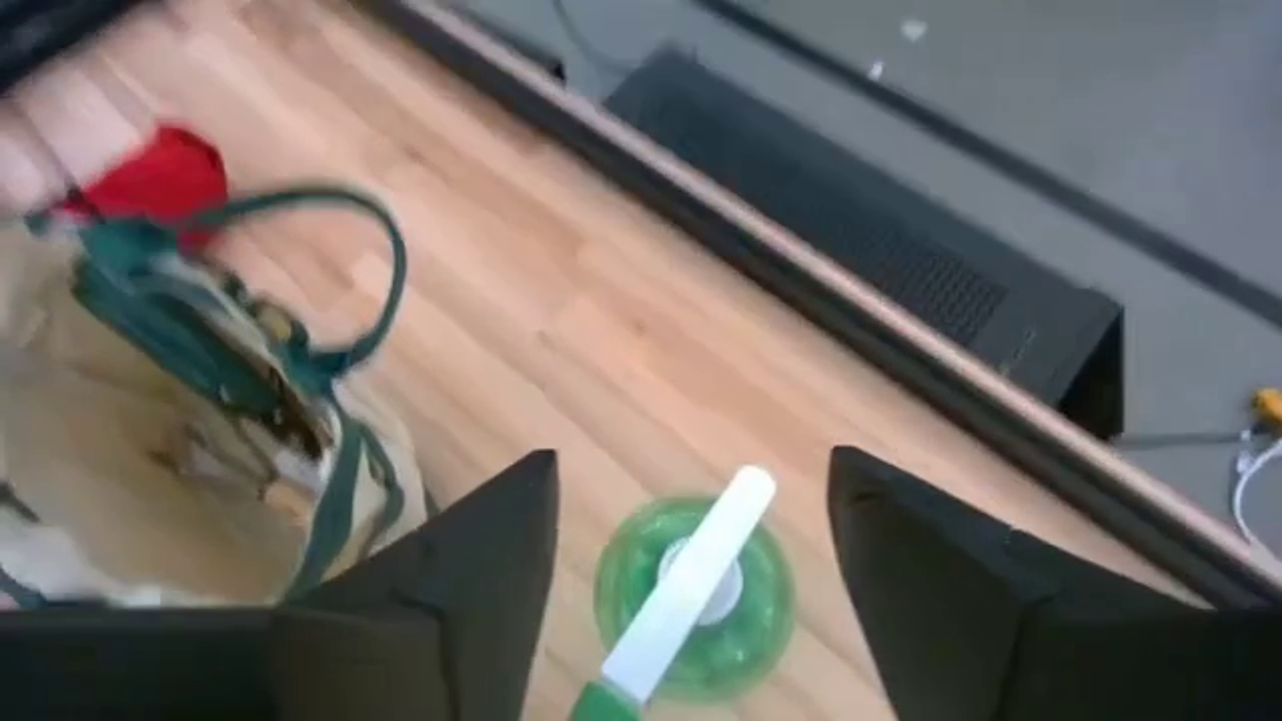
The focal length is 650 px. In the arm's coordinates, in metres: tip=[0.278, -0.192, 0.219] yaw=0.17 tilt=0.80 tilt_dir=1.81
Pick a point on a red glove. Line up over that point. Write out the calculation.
Red glove: at (167, 181)
Going straight down, the gripper lands at: (695, 551)
Error right in the picture ≈ -0.305 m
Error up in the picture ≈ 0.233 m
Picture right, in the arm's axes = (cos(yaw), sin(yaw)) = (cos(0.17), sin(0.17)) = (0.986, 0.169)
Picture up, in the arm's axes = (-sin(yaw), cos(yaw)) = (-0.169, 0.986)
Move = error right × picture right + error up × picture up = -0.305 × (0.986, 0.169) + 0.233 × (-0.169, 0.986) = (-0.340, 0.178) m
Goal = tip + move = (0.278, -0.192) + (-0.340, 0.178) = (-0.062, -0.014) m
Length of the move = √((-0.340)² + 0.178²) = 0.384 m
Already lined up (within 0.02 m)? 0.384 ≥ 0.02, so no
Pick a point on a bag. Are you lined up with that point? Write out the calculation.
Bag: at (207, 453)
Going straight down, the gripper lands at: (695, 551)
Error right in the picture ≈ -0.263 m
Error up in the picture ≈ 0.076 m
Picture right, in the arm's axes = (cos(yaw), sin(yaw)) = (cos(0.17), sin(0.17)) = (0.986, 0.169)
Picture up, in the arm's axes = (-sin(yaw), cos(yaw)) = (-0.169, 0.986)
Move = error right × picture right + error up × picture up = -0.263 × (0.986, 0.169) + 0.076 × (-0.169, 0.986) = (-0.272, 0.030) m
Goal = tip + move = (0.278, -0.192) + (-0.272, 0.030) = (0.006, -0.162) m
Length of the move = √((-0.272)² + 0.030²) = 0.274 m
Lined up (within 0.02 m)? 0.274 ≥ 0.02, so no
